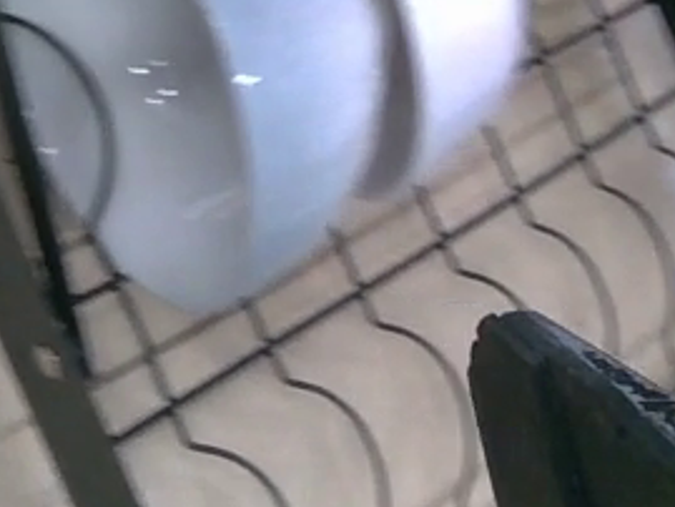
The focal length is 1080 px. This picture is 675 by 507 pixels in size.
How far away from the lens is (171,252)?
259 mm

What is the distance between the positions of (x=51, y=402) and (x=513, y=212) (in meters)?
0.192

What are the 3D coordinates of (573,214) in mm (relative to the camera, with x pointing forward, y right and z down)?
(402, 85, -15)

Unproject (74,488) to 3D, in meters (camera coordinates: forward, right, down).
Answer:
(0.270, -0.066, 0.058)

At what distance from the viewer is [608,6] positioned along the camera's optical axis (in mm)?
414

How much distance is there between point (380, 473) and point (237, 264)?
140 mm

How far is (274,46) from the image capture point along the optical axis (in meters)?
0.200

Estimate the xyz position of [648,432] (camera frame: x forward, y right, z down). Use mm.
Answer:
(107, 29, 17)

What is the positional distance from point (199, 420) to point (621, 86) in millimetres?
207

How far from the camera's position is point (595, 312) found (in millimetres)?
402

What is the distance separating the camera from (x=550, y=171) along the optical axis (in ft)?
1.294

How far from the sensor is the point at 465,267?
37.6 centimetres

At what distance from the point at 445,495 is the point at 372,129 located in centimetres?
16.9

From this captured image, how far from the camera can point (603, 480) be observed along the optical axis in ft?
0.389

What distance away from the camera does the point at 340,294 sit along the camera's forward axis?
34.8 centimetres

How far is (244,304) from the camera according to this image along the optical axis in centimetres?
32.8
